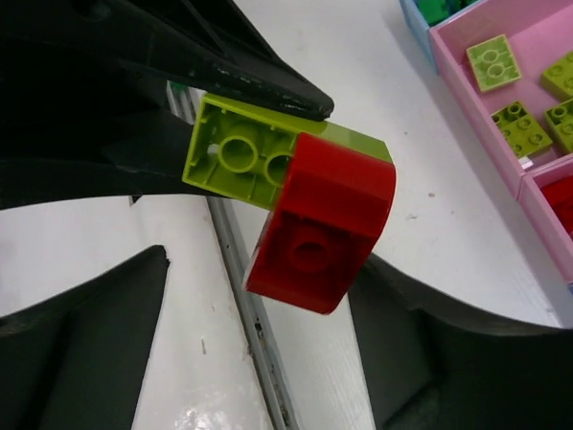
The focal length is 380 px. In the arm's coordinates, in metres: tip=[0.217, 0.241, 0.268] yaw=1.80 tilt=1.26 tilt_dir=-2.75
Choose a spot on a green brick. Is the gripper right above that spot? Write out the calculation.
Green brick: pixel (491, 56)
Going straight down, the gripper lands at: (384, 300)
Error right in the image ~ 0.126 m
Error up in the image ~ 0.203 m
Image right, in the arm's axes = (cos(yaw), sin(yaw)) = (cos(1.80), sin(1.80)) = (-0.227, 0.974)
Image up, in the arm's axes = (-sin(yaw), cos(yaw)) = (-0.974, -0.227)
Move = error right * image right + error up * image up = 0.126 * (-0.227, 0.974) + 0.203 * (-0.974, -0.227) = (-0.226, 0.077) m
Target = tip + move = (0.217, 0.241) + (-0.226, 0.077) = (-0.009, 0.318) m
Length of the move = sqrt((-0.226)**2 + 0.077**2) = 0.239 m
Lined up (within 0.02 m)? 0.239 >= 0.02, so no
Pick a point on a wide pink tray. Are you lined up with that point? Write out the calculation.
Wide pink tray: pixel (531, 11)
Going straight down, the gripper lands at: (384, 300)
Error right in the image ~ 0.162 m
Error up in the image ~ 0.234 m
Image right, in the arm's axes = (cos(yaw), sin(yaw)) = (cos(1.80), sin(1.80)) = (-0.227, 0.974)
Image up, in the arm's axes = (-sin(yaw), cos(yaw)) = (-0.974, -0.227)
Move = error right * image right + error up * image up = 0.162 * (-0.227, 0.974) + 0.234 * (-0.974, -0.227) = (-0.265, 0.105) m
Target = tip + move = (0.217, 0.241) + (-0.265, 0.105) = (-0.048, 0.346) m
Length of the move = sqrt((-0.265)**2 + 0.105**2) = 0.285 m
Lined up (within 0.02 m)? 0.285 >= 0.02, so no
